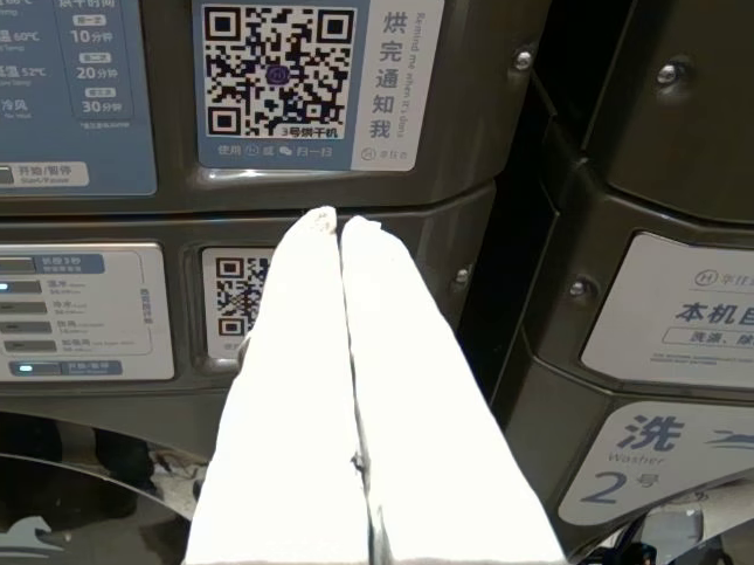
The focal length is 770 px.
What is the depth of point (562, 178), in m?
0.42
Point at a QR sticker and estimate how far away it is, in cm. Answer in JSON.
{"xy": [275, 47], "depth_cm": 31.6}
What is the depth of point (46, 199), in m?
0.36
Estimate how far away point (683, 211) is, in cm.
38.1
